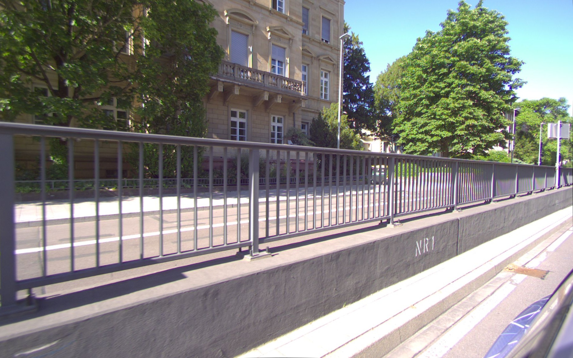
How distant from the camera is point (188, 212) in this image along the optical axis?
27.4ft

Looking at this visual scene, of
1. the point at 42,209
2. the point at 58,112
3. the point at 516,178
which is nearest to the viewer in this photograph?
the point at 42,209

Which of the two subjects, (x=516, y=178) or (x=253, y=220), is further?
(x=516, y=178)

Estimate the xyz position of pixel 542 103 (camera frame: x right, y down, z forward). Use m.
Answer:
(48.46, -12.95, 55.28)

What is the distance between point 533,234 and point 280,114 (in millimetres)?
14701

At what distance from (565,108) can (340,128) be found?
56864 mm

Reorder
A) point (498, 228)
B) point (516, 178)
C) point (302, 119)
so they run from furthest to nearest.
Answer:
point (302, 119), point (516, 178), point (498, 228)

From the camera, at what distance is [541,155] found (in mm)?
53411

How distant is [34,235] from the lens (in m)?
5.60

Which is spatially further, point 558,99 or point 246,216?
point 558,99

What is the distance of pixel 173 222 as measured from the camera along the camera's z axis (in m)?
6.99

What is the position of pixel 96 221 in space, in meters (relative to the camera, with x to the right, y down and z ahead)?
(-4.36, 1.03, 6.92)

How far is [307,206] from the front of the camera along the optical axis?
32.4 feet

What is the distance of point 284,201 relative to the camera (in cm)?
1088

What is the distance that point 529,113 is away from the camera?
53195 mm

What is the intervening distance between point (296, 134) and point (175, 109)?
29.4 feet

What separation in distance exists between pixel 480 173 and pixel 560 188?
8751mm

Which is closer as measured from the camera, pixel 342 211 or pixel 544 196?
pixel 342 211

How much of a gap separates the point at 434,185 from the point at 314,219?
327cm

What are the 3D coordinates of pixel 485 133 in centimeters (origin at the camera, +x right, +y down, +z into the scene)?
(1559, -310, 2273)

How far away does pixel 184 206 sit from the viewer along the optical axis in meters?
8.72

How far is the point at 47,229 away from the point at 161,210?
260cm

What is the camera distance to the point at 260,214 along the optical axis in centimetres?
807
